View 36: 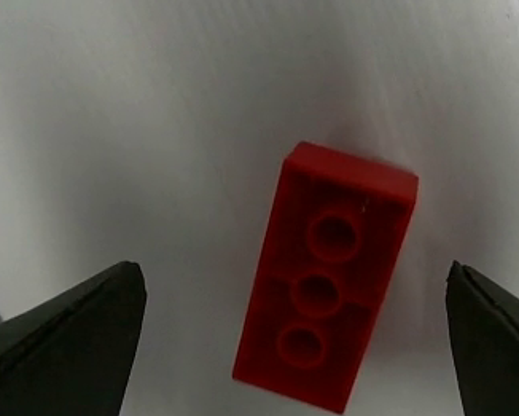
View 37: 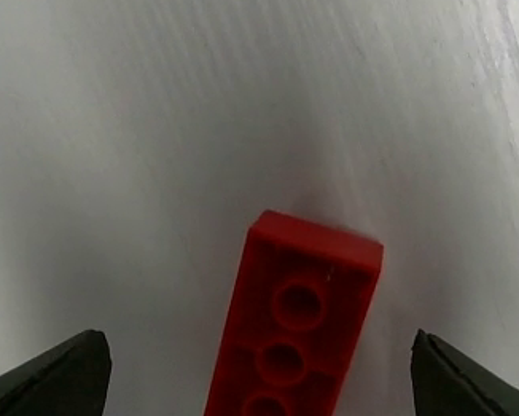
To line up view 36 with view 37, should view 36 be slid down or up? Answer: down
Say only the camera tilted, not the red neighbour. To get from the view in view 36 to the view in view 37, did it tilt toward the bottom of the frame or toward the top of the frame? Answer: toward the top of the frame
